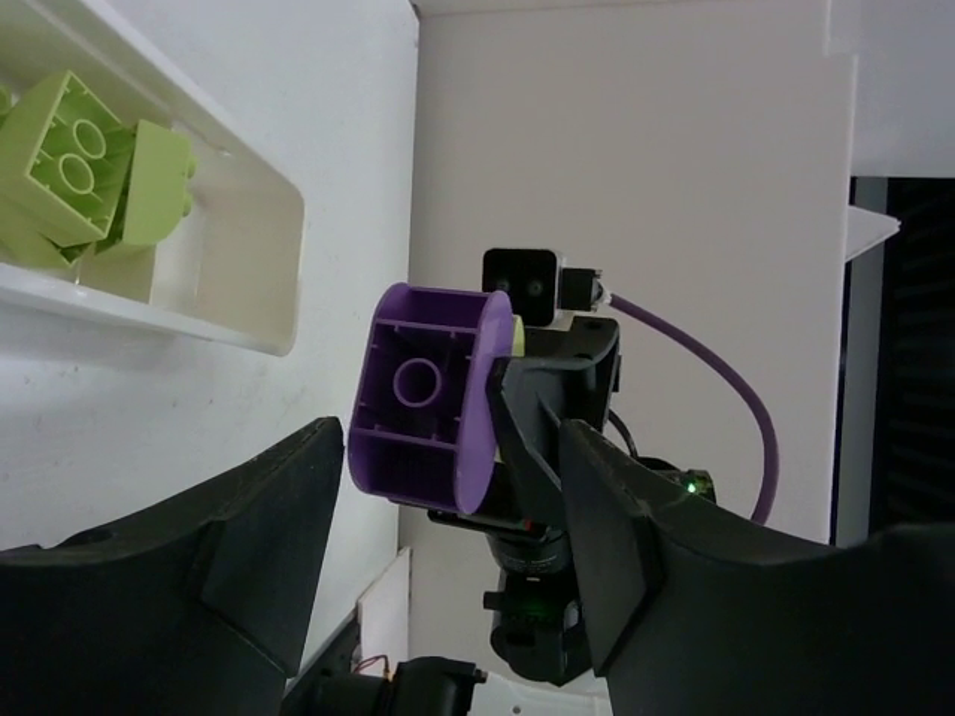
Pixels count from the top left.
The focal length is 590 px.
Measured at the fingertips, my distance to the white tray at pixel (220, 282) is 0.232m.
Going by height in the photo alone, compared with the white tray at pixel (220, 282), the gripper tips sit lower.
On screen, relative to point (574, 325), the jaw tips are lower.
